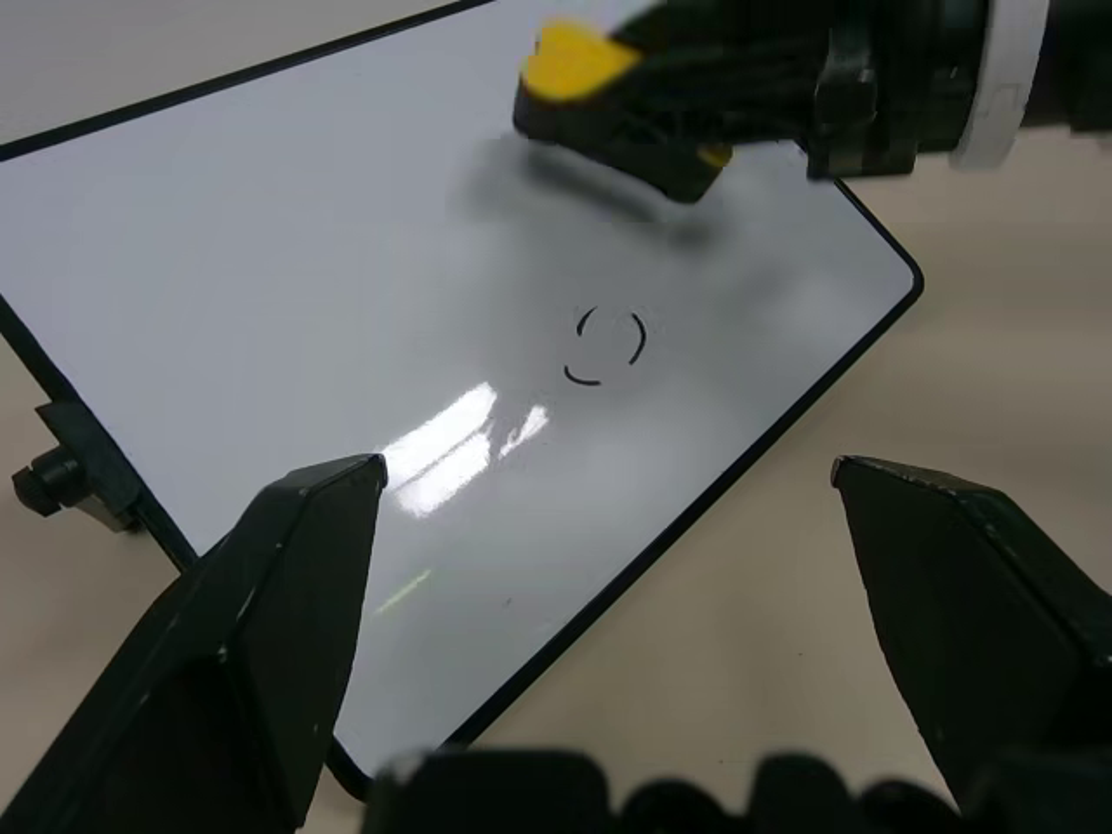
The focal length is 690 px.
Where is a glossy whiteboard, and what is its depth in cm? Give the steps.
Location: (508, 325)
Endpoints: (295, 67), (653, 541)
Span in pixels = √((653 − 295)² + (541 − 67)²) = 594 px
True span ≈ 19.1 cm
Depth = focal length × true span ÷ span in pixels = 690 × 19.1 ÷ 594 = 22.2 cm
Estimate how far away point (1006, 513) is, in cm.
7.3
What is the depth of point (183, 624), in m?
0.060
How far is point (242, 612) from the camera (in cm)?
6.1
